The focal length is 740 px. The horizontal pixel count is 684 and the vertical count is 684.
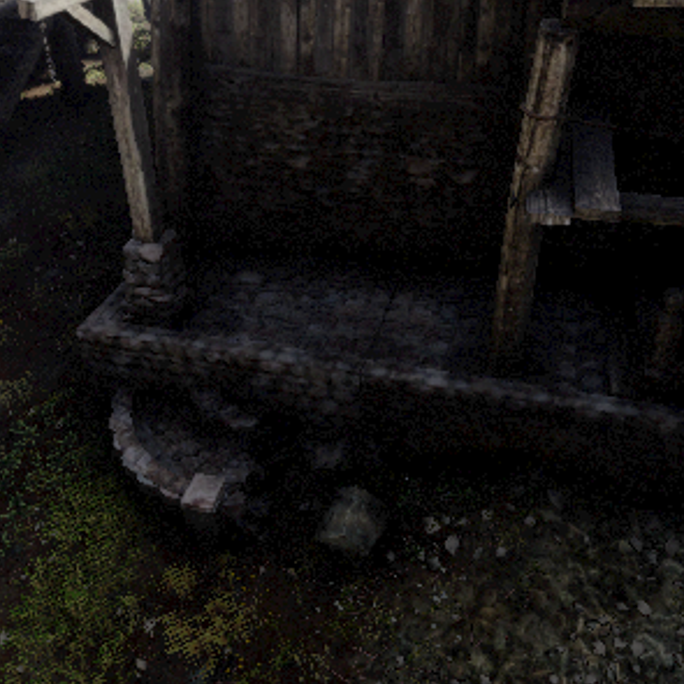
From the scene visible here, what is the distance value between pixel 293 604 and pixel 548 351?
14.2ft

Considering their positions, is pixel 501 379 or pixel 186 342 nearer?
pixel 501 379

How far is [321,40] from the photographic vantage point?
948 cm

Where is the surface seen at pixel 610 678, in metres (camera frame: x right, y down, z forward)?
(2.84, 3.39, 8.50)

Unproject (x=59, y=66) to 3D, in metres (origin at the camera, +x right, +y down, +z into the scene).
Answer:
(-6.14, -6.02, 15.61)

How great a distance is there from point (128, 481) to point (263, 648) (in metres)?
2.80

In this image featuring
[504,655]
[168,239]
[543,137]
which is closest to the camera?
[543,137]

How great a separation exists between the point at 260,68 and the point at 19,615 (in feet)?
23.6

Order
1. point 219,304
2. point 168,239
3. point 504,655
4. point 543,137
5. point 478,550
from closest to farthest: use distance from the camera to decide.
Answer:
point 543,137
point 504,655
point 478,550
point 168,239
point 219,304

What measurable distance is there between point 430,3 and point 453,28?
0.45m

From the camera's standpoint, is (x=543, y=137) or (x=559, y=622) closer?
(x=543, y=137)

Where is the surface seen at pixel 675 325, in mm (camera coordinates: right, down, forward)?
(3883, -222, 8536)

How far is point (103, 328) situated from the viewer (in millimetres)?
10501

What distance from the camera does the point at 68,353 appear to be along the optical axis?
38.8ft

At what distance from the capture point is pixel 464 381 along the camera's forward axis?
30.7ft

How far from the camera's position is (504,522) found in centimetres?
964

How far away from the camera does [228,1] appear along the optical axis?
9.51 metres

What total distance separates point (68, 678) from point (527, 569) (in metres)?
5.12

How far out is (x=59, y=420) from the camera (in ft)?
36.2

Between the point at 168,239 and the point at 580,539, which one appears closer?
the point at 580,539

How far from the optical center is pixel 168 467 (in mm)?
9953

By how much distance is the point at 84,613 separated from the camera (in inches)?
357

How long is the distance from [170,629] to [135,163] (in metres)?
5.31
